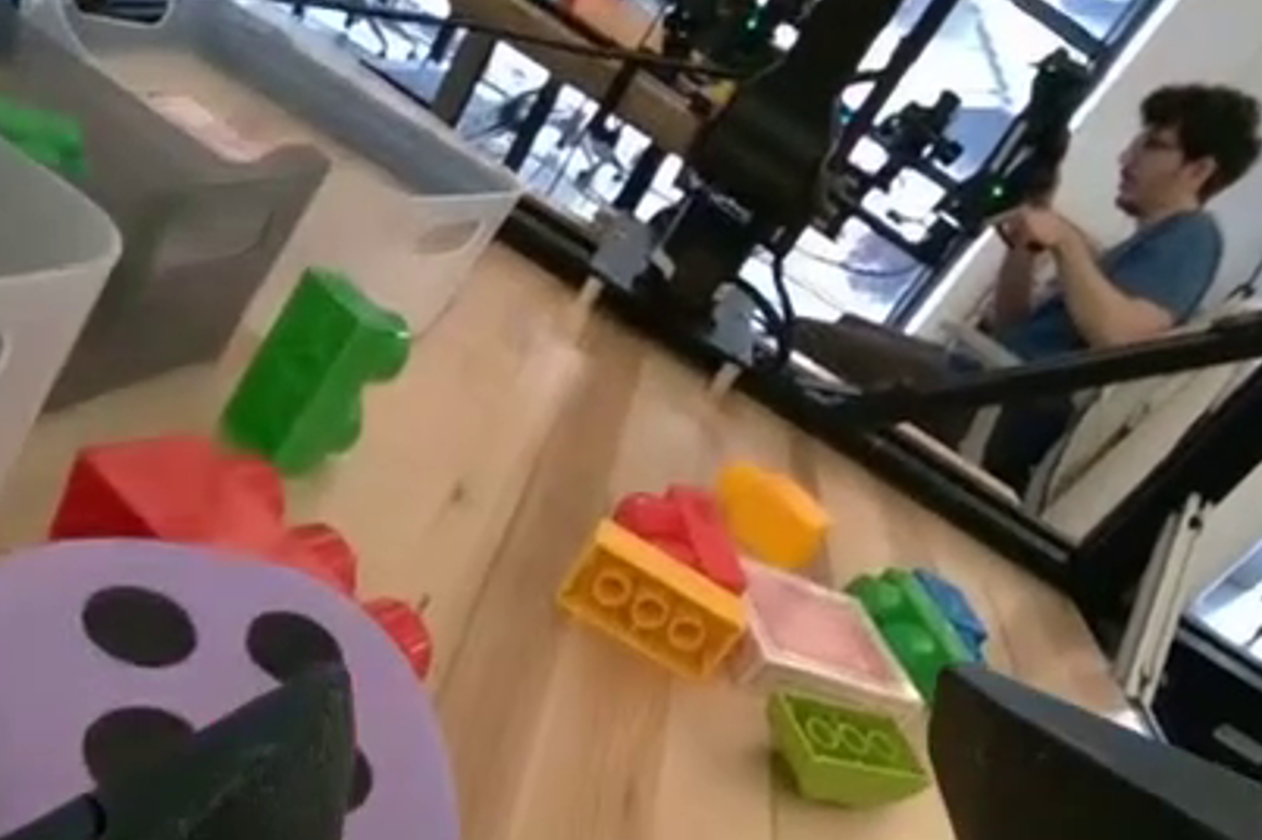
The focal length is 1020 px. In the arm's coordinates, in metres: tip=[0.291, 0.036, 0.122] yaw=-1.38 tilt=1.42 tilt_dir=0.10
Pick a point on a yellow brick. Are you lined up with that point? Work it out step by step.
Yellow brick: pixel (634, 593)
Going straight down, the gripper lands: below the image
Error right in the image ~ 0.076 m
Error up in the image ~ 0.227 m
Image right, in the arm's axes = (cos(yaw), sin(yaw)) = (cos(-1.38), sin(-1.38)) = (0.190, -0.982)
Image up, in the arm's axes = (-sin(yaw), cos(yaw)) = (0.982, 0.190)
Move = error right * image right + error up * image up = 0.076 * (0.190, -0.982) + 0.227 * (0.982, 0.190) = (0.237, -0.032) m
Target = tip + move = (0.291, 0.036) + (0.237, -0.032) = (0.528, 0.004) m
Distance to move = sqrt(0.237**2 + (-0.032)**2) = 0.239 m
Lined up (within 0.02 m)? 0.239 >= 0.02, so no
